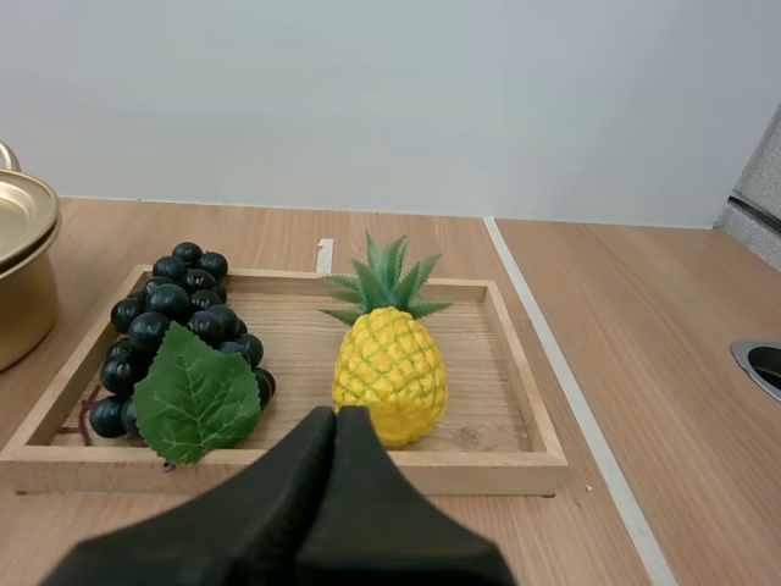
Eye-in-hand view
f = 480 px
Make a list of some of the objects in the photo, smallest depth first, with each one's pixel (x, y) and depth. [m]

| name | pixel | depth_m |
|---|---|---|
| yellow toy pineapple | [388, 363] | 0.217 |
| wooden tray | [496, 435] | 0.261 |
| gold metal pot | [29, 217] | 0.282 |

